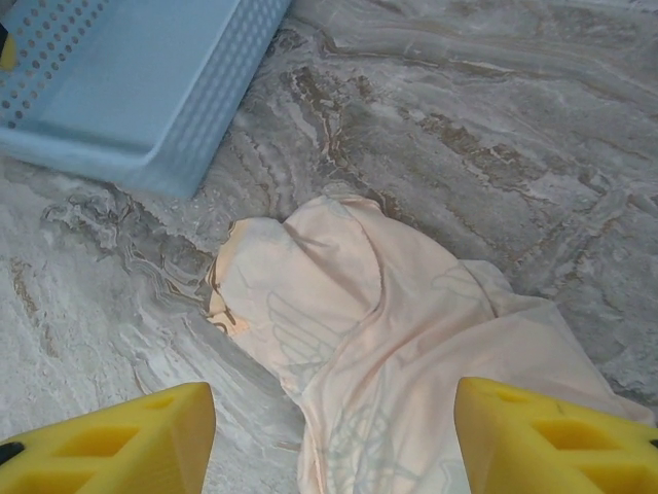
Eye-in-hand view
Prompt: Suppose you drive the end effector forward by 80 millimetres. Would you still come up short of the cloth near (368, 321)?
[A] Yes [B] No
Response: [A]

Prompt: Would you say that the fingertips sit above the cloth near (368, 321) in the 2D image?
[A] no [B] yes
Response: [A]

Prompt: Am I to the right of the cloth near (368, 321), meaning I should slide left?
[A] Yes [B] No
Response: [B]

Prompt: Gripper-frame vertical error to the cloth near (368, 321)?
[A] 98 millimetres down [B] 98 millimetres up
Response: [A]

